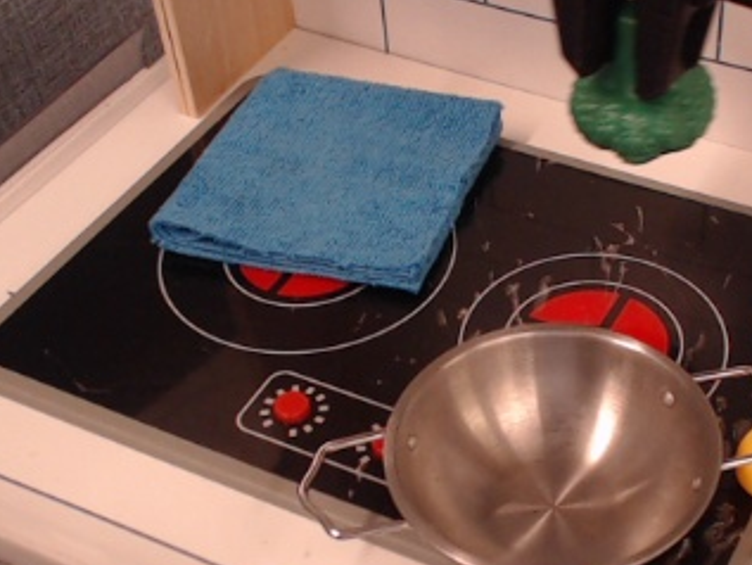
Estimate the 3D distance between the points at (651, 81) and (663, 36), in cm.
1.8
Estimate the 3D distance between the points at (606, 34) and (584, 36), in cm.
1.4
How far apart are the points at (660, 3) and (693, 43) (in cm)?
3.5
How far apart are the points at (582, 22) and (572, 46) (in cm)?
0.9
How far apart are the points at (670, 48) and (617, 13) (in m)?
0.041
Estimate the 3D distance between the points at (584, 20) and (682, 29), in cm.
3.7
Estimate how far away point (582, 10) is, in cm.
44.4
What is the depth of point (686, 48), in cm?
45.5
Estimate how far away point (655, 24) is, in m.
0.428
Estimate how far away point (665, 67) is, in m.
0.438
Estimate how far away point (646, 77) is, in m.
0.444
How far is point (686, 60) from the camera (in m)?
0.459
